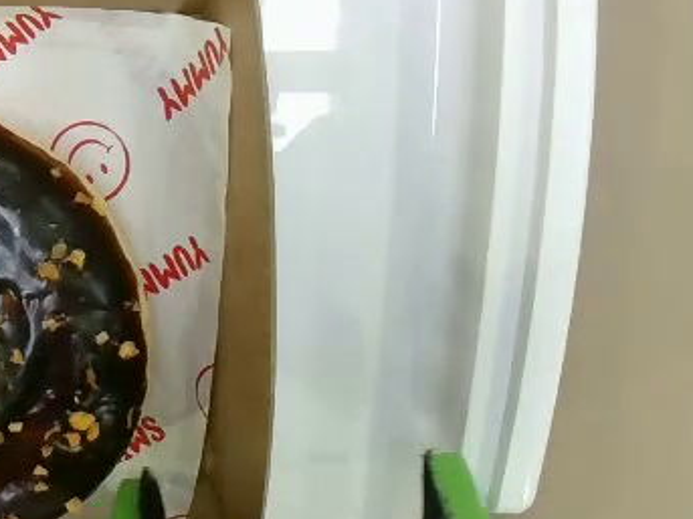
Question: So how far is the surface at (124, 87) from the cardboard box @ (241, 200) (cm)?
Answer: 3.4 centimetres.

Question: Give me the direct distance from the surface at (251, 253) to the surface at (382, 513). Measure in cm.
Answer: 7.8 centimetres.

Question: How far away from the viewer does the cardboard box @ (241, 200) sit (cm)?
Answer: 14.7 centimetres.

Question: What's the camera's distance to the surface at (245, 204) (cm)?
Answer: 14.5 centimetres.

Question: So how far away from us is the surface at (544, 489) in this picture (cm)?
Answer: 19.0 centimetres.

